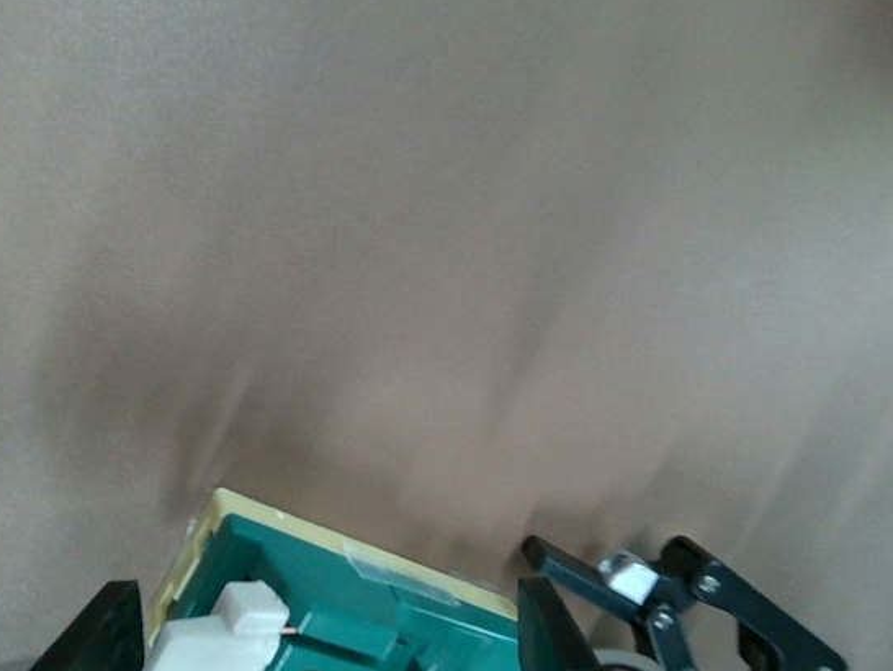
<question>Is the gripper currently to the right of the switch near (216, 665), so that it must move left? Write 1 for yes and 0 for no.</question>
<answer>1</answer>
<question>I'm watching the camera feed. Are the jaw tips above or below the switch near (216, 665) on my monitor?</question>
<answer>above</answer>
